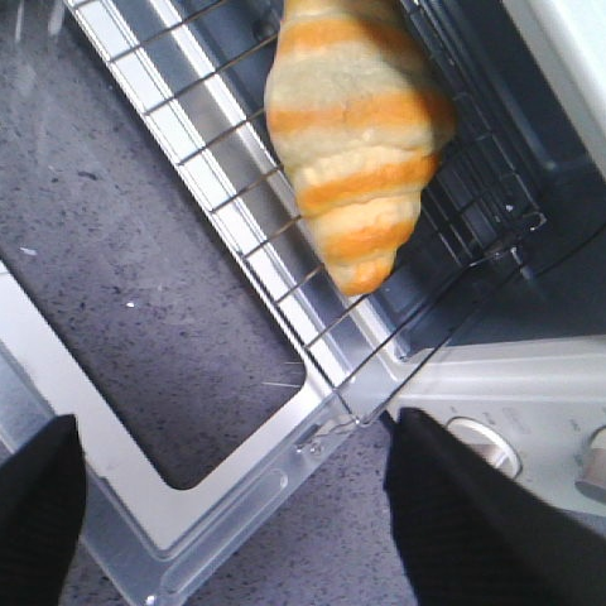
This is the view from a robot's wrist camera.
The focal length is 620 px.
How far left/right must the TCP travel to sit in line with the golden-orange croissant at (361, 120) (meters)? 0.044 m right, roughly.
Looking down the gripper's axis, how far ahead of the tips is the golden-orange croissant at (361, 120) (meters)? The golden-orange croissant at (361, 120): 0.135 m.
